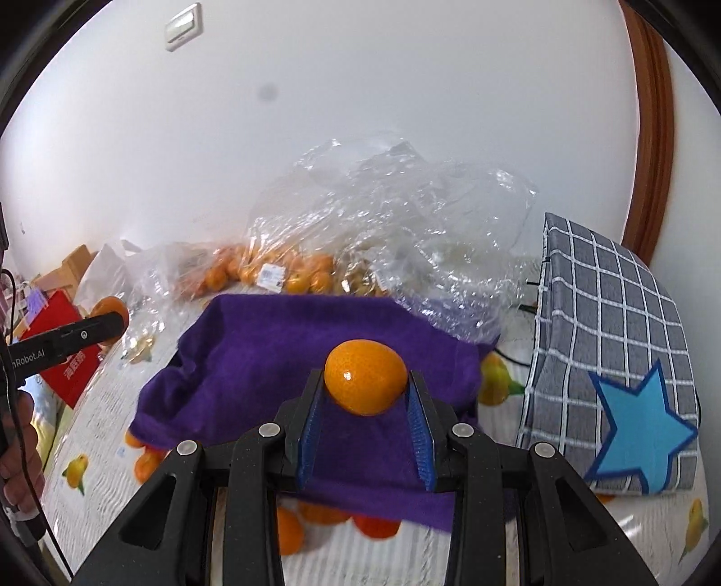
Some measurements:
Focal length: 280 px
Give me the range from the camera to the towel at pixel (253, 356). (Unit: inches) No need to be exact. 12
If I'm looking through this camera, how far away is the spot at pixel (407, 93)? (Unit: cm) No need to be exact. 31
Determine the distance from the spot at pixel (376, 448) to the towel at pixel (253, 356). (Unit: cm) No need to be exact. 18
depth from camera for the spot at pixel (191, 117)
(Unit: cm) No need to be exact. 34
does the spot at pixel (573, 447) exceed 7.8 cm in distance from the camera Yes.
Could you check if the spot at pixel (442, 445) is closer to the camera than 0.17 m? Yes.
